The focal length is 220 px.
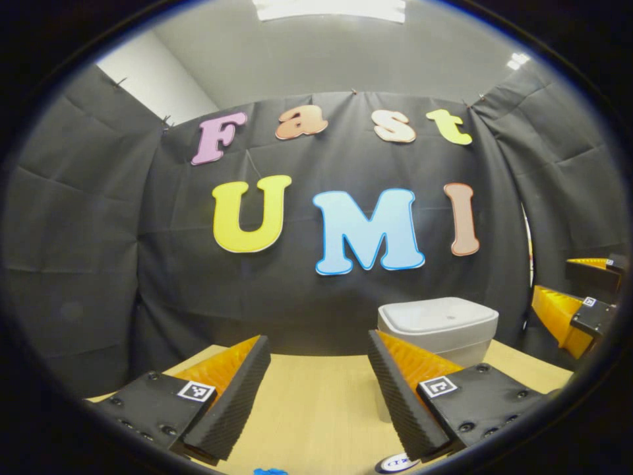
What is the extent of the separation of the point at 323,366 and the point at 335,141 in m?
1.116

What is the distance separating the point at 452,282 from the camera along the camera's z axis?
29.32 inches

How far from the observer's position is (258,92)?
177.7 cm

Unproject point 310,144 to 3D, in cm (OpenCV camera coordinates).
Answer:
(-2.8, -51.2, 92.9)

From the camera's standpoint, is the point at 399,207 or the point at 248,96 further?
the point at 248,96

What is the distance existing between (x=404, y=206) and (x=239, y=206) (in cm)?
70.4

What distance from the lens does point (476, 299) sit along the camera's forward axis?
0.733 m

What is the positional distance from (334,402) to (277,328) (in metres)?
0.429

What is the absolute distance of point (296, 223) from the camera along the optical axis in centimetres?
84.1

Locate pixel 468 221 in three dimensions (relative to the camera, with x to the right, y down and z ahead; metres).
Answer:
(0.690, -0.086, 0.777)

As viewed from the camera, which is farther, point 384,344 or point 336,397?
point 336,397

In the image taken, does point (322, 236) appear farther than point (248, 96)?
No

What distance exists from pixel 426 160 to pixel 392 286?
2.262 feet

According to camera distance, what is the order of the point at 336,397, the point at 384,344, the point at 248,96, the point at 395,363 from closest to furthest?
the point at 395,363 → the point at 384,344 → the point at 336,397 → the point at 248,96

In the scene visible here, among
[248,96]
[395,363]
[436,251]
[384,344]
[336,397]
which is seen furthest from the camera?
[248,96]

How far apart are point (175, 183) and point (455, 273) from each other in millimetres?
1430

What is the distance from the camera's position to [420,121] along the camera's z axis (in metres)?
0.925

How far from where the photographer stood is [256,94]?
180.4cm

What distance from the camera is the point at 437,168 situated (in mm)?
848

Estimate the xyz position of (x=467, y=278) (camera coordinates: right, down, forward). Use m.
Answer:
(0.676, 0.201, 0.748)

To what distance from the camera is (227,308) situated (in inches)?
31.88

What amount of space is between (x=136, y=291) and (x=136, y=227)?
0.397 m

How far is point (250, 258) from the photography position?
0.829 m
